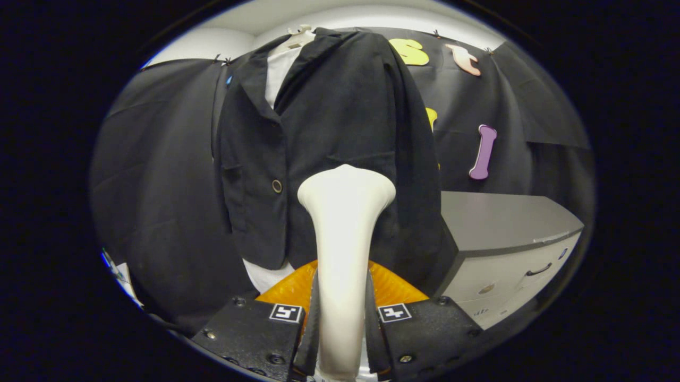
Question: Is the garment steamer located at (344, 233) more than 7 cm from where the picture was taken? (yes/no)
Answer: yes

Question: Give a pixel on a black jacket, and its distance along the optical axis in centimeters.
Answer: (340, 138), 23.1 cm

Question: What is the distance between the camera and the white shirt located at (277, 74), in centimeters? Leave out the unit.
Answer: 24.7

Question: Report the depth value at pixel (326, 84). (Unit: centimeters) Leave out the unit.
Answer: 22.2

